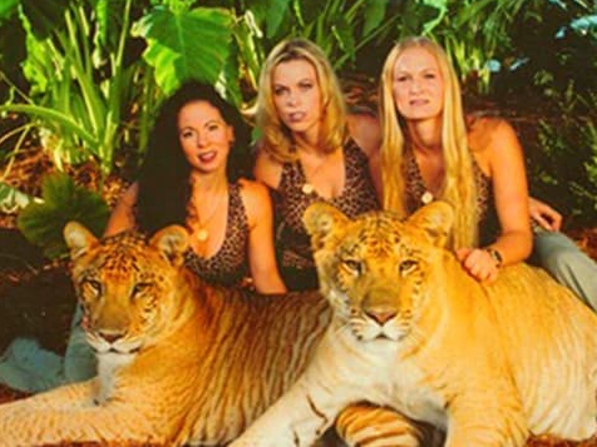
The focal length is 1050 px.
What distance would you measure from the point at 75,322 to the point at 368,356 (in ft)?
3.50

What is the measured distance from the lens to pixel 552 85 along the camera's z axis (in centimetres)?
368

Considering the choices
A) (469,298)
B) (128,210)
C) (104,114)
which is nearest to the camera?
(469,298)

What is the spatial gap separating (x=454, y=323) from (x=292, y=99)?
0.93m

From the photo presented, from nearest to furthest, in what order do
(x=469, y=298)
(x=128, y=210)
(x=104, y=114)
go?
(x=469, y=298)
(x=128, y=210)
(x=104, y=114)

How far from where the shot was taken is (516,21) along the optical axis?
13.4 ft

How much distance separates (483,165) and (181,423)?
42.8 inches

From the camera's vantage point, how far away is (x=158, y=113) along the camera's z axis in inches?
125

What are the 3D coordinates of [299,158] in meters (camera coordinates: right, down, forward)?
(0.00, -0.19, 3.13)

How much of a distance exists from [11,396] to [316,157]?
3.73 ft

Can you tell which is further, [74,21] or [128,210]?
[74,21]

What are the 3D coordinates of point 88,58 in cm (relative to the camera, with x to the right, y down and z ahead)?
(-73, -58, 370)

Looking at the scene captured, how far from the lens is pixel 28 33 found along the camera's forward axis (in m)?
3.83

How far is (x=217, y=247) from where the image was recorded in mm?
3103

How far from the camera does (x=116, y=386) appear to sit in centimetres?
266

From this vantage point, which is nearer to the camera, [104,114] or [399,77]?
[399,77]

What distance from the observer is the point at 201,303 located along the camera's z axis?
9.26 ft

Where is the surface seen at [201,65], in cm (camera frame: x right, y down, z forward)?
(-31, -51, 339)

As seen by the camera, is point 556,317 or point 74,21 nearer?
point 556,317

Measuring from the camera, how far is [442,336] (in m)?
2.42

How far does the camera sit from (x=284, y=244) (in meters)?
3.22

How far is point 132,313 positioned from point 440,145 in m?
0.96

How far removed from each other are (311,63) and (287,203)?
0.42 metres
